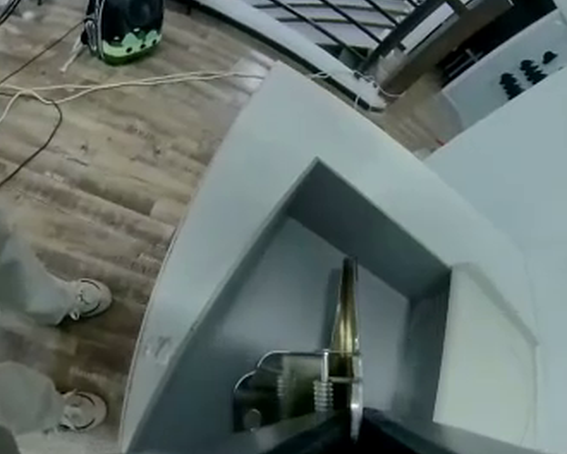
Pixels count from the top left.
Between the container at [258, 296] and the point at [547, 172], the one that lies farther from the camera is the point at [547, 172].
In the depth comparison of the point at [397, 367] and the point at [268, 186], the closer one is the point at [397, 367].
Of the point at [454, 365] and the point at [542, 331], the lower depth value goes to the point at [454, 365].
The camera sees the point at [497, 375] at a depth of 12 centimeters.
The range from the camera to the point at [203, 274] is 15 centimeters.
